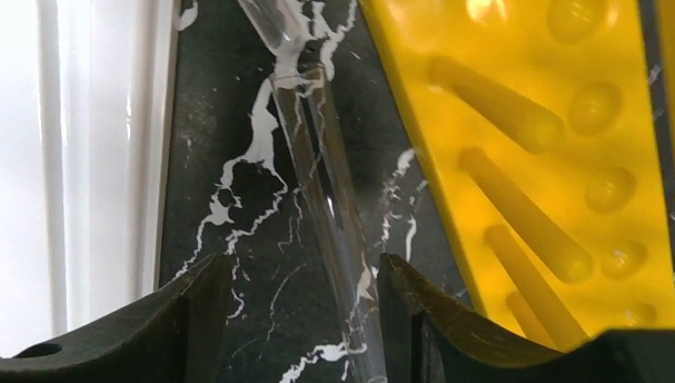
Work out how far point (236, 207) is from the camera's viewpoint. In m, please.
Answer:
0.178 meters.
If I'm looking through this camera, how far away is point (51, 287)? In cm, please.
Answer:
17.0 centimeters.
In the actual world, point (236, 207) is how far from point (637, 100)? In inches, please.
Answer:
5.5 inches.
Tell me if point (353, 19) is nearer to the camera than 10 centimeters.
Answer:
No.
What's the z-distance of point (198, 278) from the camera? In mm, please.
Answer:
115 millimeters.
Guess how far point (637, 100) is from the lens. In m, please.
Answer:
0.157 meters.
